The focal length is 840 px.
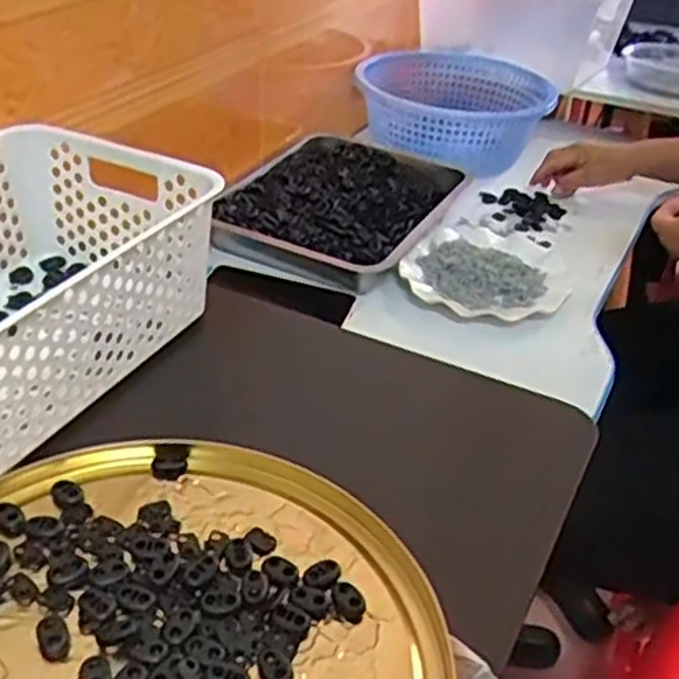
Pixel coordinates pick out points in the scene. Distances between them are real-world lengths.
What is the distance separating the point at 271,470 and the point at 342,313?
1.430ft

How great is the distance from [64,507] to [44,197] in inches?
12.92

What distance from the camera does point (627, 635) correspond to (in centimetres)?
117.1

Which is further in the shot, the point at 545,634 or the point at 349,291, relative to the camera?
the point at 545,634

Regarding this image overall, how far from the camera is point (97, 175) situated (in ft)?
2.228

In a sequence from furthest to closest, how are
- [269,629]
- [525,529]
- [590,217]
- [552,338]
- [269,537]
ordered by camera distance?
[590,217] > [552,338] > [525,529] > [269,537] > [269,629]

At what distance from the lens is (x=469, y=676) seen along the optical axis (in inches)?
16.10

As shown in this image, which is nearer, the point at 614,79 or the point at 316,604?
the point at 316,604

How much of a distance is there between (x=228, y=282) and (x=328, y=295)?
112 mm

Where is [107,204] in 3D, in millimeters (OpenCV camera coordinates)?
(-190, -111, 686)

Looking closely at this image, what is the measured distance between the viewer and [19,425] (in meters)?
0.496

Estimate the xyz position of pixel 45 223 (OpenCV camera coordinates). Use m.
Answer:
(-0.251, -0.099, 0.716)

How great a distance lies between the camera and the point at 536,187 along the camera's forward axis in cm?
116.2

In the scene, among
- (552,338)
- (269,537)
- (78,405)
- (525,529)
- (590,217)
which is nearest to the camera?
(269,537)

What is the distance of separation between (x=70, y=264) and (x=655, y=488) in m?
0.613

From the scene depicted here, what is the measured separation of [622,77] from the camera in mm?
1406

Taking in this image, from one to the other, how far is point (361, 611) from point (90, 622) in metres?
0.137

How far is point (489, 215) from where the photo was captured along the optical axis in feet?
3.650

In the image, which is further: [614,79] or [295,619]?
[614,79]

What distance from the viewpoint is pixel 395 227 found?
3.311 ft

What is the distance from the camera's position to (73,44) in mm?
765

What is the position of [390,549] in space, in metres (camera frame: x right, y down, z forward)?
(0.028, 0.117, 0.465)

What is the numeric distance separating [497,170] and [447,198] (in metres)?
0.152
